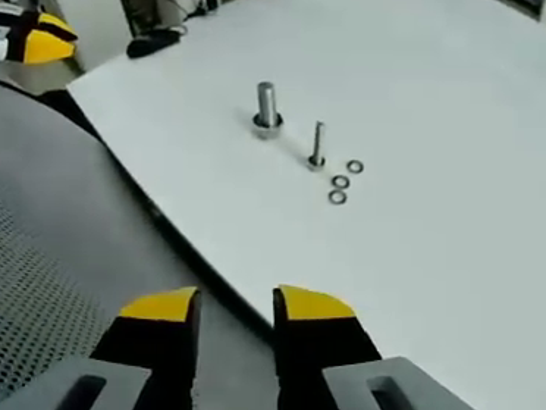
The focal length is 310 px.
<question>Point <316, 38> is further than point <439, 78> by how much, in centimetres?</question>
<answer>Looks like 7.7 centimeters.</answer>
<question>Point <206, 131> is further than point <317, 182> by how much, in centimetres?</question>
<answer>Looks like 5.1 centimeters.</answer>
<question>Point <148, 110> is further than point <354, 231> by how much, in centimetres?</question>
<answer>Looks like 11.6 centimeters.</answer>
<question>What's the camera's distance to point <451, 240>, in centimetres?</question>
<answer>28.3 centimeters or so.</answer>
